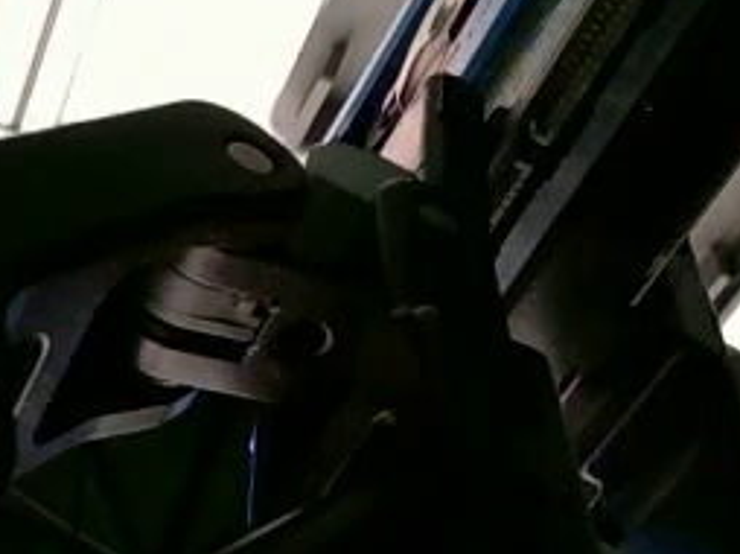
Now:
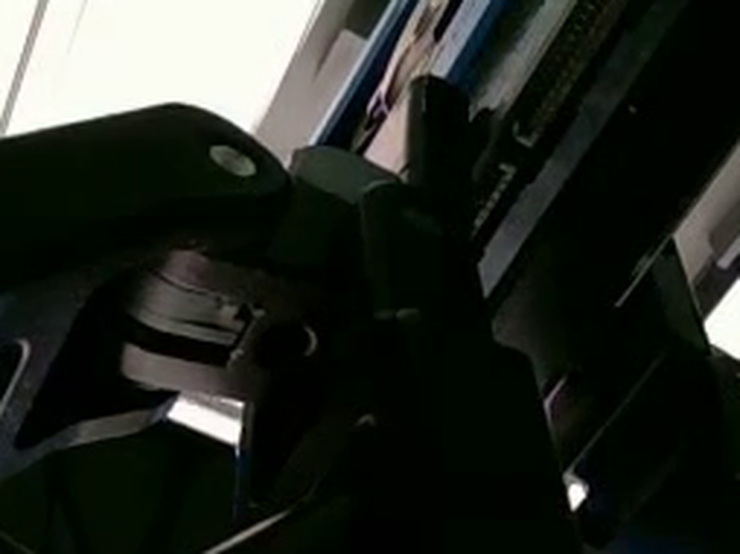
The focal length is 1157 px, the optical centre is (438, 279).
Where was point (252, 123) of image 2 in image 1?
out of view
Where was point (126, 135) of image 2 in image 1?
on the gripper
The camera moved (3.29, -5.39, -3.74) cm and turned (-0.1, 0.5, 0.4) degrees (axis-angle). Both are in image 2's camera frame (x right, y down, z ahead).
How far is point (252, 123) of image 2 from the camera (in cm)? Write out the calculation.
In image 1: out of view, so can't triangulate
Estimated depth: about 47.6 cm
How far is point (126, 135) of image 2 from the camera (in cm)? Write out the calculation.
In image 1: it moves with the camera, so can't triangulate
Estimated depth: about 10.6 cm
